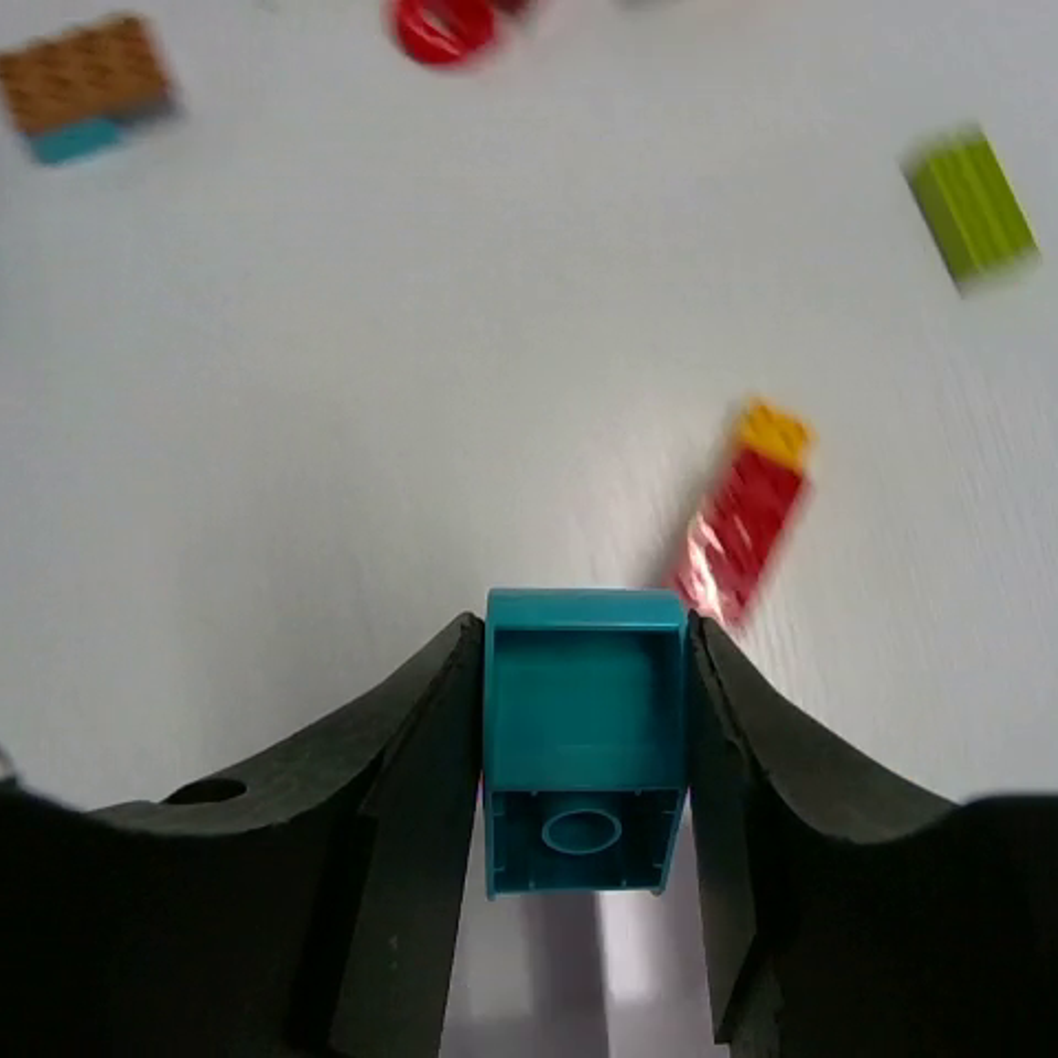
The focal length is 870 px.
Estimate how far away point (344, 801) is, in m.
0.073
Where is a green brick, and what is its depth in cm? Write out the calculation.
Location: (962, 188)
Endpoints: (940, 144), (998, 270)
Span in the image = √((998 − 940)² + (270 − 144)²) = 139 px
True span ≈ 6.4 cm
Distance from the camera = focal length × true span / span in the image = 870 × 6.4 / 139 = 40.1 cm
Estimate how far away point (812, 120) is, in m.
0.400
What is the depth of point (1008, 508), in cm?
38.3
